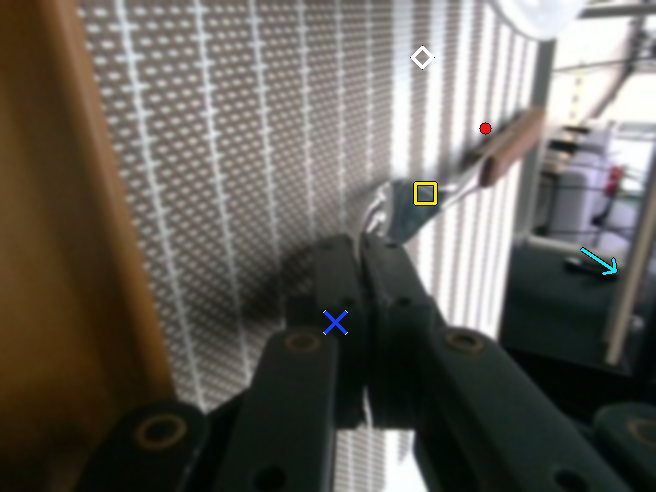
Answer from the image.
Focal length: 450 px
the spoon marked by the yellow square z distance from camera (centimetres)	13
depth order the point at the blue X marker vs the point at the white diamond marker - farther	point at the white diamond marker
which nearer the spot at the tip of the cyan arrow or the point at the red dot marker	point at the red dot marker
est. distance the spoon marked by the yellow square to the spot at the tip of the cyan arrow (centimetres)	188
